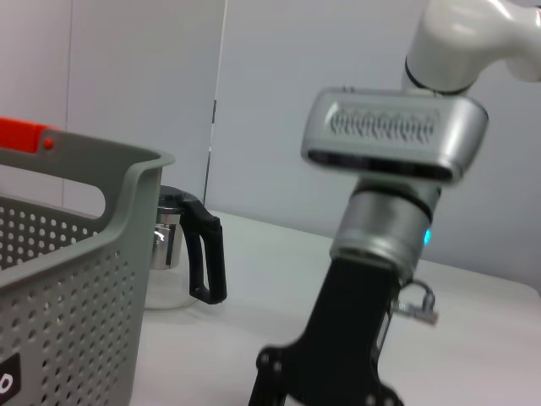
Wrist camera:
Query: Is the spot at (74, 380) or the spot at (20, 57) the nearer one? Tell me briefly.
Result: the spot at (74, 380)
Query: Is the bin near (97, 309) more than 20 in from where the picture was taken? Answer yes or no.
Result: No
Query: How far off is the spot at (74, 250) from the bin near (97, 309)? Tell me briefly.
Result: I get 2.2 in.
